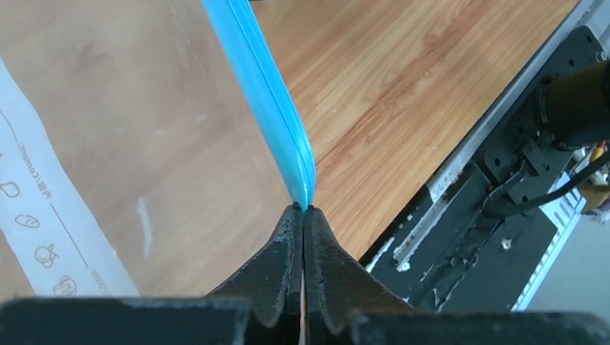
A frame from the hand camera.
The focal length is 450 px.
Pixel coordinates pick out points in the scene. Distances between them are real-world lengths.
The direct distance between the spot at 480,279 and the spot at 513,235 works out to 2 in.
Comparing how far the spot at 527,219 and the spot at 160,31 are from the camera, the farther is the spot at 527,219.
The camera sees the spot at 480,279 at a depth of 13 in.
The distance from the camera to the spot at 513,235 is 14 in.
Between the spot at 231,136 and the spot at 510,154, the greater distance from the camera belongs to the spot at 510,154.
